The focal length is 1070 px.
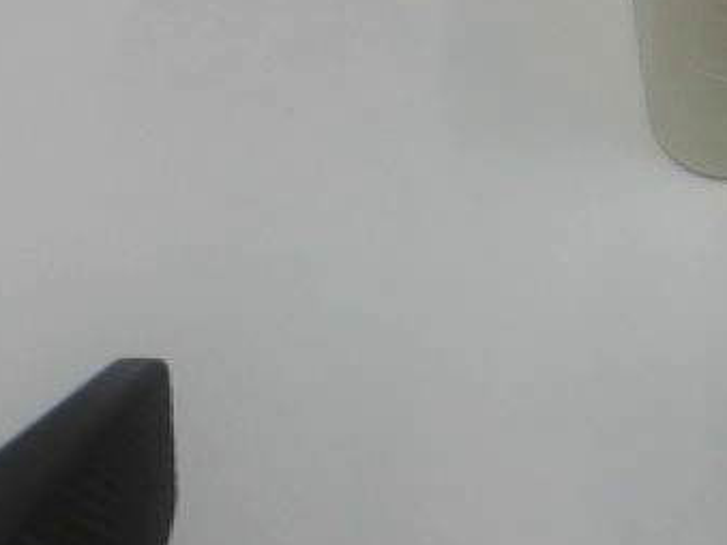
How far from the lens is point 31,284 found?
38.1cm

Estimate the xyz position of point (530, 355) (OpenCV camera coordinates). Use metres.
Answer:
(0.055, 0.027, 0.353)

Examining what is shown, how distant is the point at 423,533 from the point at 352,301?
0.269 ft

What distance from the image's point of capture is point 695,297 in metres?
0.360

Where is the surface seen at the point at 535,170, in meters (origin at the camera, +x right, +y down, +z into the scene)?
(0.064, -0.038, 0.393)

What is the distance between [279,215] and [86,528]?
0.960 feet

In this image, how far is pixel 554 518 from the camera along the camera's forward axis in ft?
1.065

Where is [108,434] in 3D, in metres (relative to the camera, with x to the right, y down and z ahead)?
(-0.023, 0.015, 0.104)

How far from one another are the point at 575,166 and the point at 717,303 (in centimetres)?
7.3

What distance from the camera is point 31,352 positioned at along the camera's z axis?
367mm

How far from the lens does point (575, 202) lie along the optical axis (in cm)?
38.4

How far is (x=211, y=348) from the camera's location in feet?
1.190

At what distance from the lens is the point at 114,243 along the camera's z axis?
1.272 feet

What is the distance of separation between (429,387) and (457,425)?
0.016 metres

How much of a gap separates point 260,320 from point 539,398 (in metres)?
0.096

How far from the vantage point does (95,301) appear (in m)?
0.376

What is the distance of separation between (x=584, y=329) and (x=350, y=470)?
0.089 m

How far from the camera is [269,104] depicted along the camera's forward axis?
41.8cm
